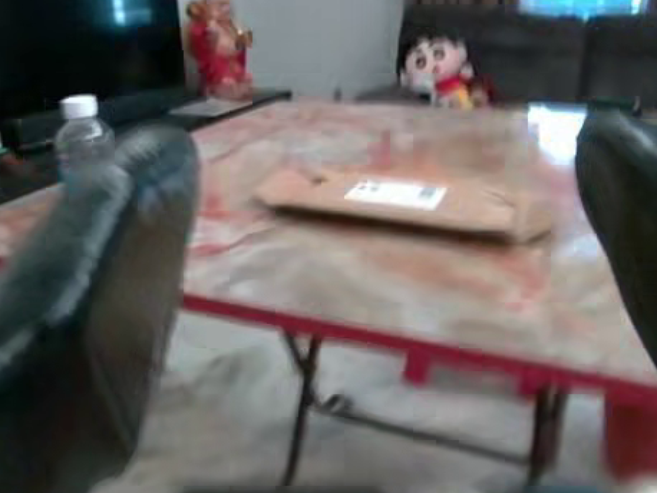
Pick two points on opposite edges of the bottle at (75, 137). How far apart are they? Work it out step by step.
Physical size: about 5.7 cm
Endpoints: (55, 141), (111, 130)
Size in the image = sqrt((111 - 55)^2 + (141 - 130)^2) = 57 px
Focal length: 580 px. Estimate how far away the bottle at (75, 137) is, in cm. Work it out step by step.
Distance from the camera = focal length * physical size / size in the image = 580 * 5.7 / 57 = 58.0 cm
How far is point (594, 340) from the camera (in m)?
0.38
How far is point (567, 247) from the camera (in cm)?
52.1
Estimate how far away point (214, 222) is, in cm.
60.4
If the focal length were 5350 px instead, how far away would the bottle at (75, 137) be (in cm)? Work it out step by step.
Distance from the camera = focal length * physical size / size in the image = 5350 * 5.7 / 57 = 535.0 cm
